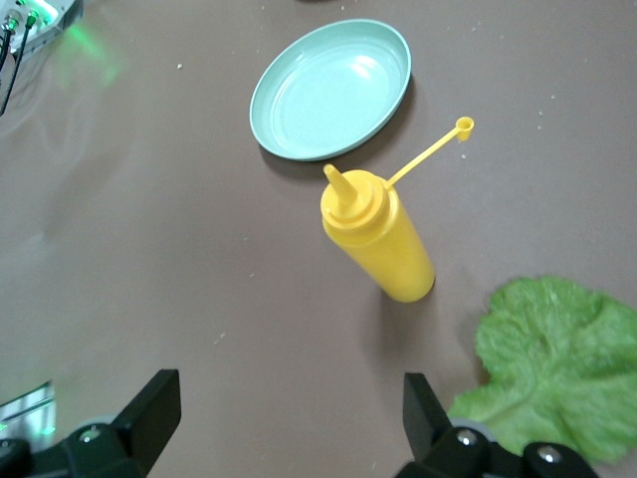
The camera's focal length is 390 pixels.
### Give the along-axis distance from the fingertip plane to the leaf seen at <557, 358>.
Approximately 9.8 cm.

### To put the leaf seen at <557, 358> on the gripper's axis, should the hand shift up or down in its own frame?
Down.

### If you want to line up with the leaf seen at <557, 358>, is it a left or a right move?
Right.

